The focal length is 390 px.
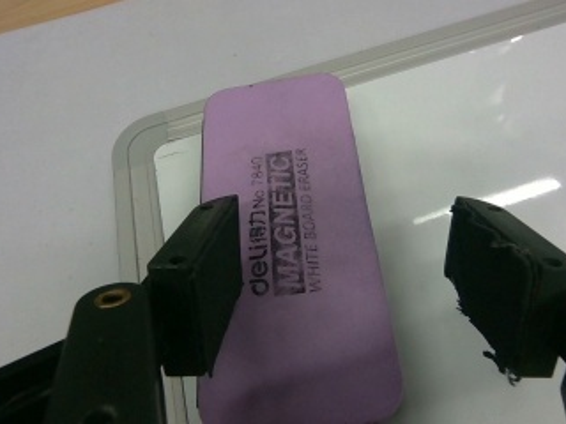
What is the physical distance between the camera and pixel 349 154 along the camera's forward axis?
0.12m

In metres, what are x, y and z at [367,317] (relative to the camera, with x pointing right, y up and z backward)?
(0.020, -0.025, -0.091)

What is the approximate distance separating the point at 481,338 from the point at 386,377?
0.152 feet

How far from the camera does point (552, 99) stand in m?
0.15

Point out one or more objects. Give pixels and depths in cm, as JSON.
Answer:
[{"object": "purple whiteboard eraser", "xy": [298, 239], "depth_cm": 10.2}]

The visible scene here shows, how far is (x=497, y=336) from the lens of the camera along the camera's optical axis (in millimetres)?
75

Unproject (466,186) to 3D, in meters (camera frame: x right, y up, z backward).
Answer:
(0.067, 0.009, -0.136)

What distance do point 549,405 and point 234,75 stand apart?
7.23 inches

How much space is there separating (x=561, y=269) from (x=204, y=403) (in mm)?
77

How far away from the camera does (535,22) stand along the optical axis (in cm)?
16.4

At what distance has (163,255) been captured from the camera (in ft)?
0.25

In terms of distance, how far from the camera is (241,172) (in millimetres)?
117

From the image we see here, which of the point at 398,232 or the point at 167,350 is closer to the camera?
the point at 167,350

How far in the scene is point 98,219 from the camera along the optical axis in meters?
0.17

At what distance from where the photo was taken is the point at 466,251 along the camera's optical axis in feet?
0.29

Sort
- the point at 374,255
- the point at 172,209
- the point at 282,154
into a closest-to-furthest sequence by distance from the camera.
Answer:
the point at 374,255, the point at 282,154, the point at 172,209

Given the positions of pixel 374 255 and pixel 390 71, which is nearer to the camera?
pixel 374 255

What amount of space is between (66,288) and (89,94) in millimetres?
106
